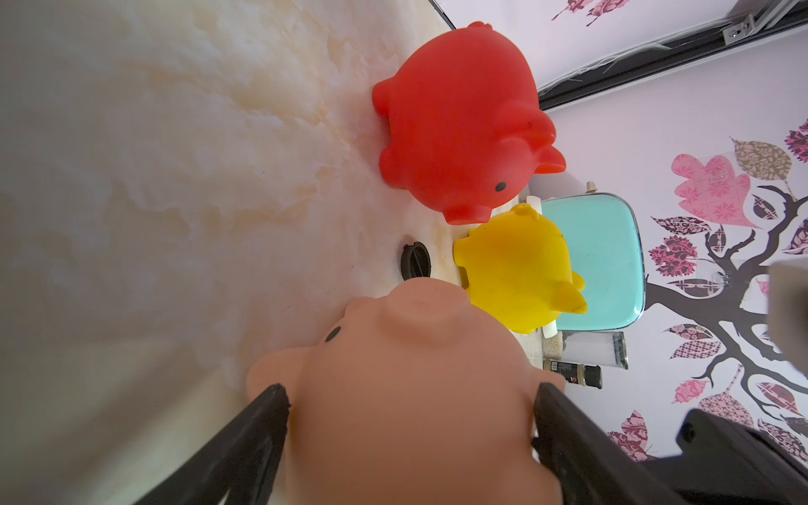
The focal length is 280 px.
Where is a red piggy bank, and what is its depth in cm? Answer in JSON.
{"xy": [472, 132], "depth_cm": 16.1}
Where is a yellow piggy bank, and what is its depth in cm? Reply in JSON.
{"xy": [526, 286], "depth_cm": 25.8}
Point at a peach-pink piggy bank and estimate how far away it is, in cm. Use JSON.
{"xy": [413, 390], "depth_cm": 8.5}
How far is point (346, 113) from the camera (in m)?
0.182
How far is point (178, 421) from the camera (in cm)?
9.6
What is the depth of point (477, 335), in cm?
10.2
